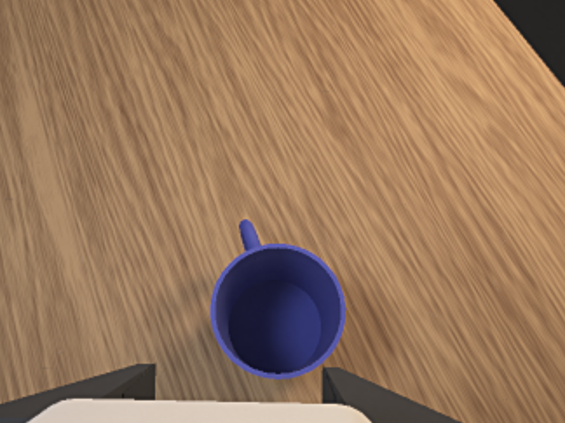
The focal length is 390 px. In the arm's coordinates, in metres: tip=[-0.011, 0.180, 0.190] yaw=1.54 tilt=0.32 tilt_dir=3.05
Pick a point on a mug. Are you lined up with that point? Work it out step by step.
Mug: pixel (276, 308)
Going straight down, the gripper lands at: (253, 379)
Error right in the image ~ 0.019 m
Error up in the image ~ 0.060 m
Image right, in the arm's axes = (cos(yaw), sin(yaw)) = (cos(1.54), sin(1.54)) = (0.031, 1.000)
Image up, in the arm's axes = (-sin(yaw), cos(yaw)) = (-1.000, 0.031)
Move = error right * image right + error up * image up = 0.019 * (0.031, 1.000) + 0.060 * (-1.000, 0.031) = (-0.059, 0.021) m
Goal = tip + move = (-0.011, 0.180) + (-0.059, 0.021) = (-0.070, 0.201) m
Distance to move = sqrt((-0.059)**2 + 0.021**2) = 0.063 m
Lined up (within 0.02 m)? 0.063 >= 0.02, so no
